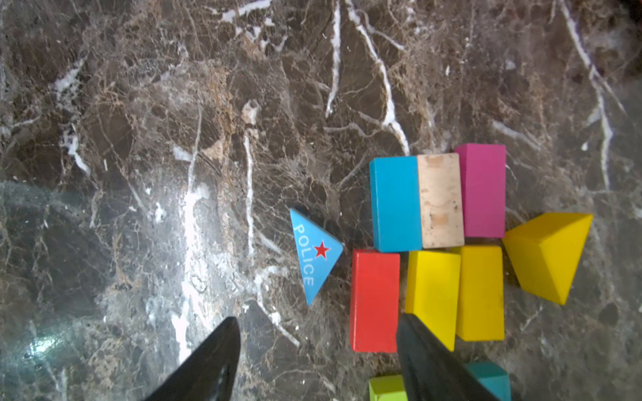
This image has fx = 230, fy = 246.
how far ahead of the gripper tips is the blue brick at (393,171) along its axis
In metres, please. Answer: 0.082 m
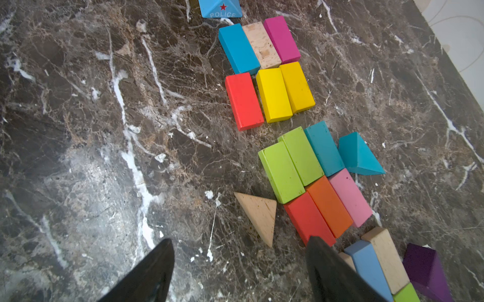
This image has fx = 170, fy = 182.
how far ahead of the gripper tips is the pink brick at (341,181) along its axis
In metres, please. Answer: 0.104 m
